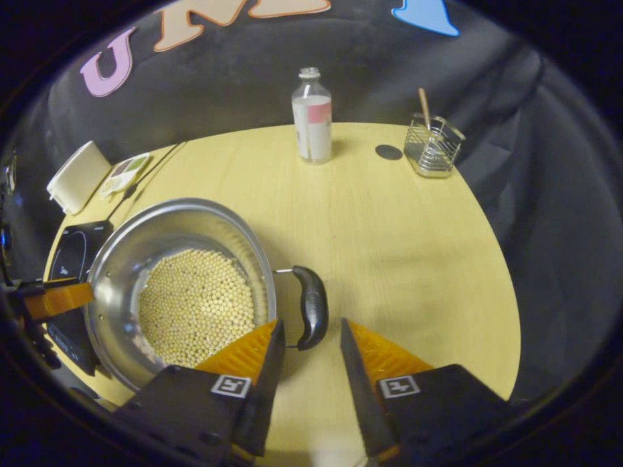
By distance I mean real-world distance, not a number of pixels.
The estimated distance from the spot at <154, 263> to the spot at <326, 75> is 0.511 m.
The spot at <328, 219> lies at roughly 0.293 m from the camera.
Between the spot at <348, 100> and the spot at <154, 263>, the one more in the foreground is the spot at <154, 263>.
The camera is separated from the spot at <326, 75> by 0.336 m.
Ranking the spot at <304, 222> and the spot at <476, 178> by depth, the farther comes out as the spot at <476, 178>.
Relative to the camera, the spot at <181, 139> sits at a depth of 0.456 m.
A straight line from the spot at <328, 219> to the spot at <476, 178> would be 0.649 m long.
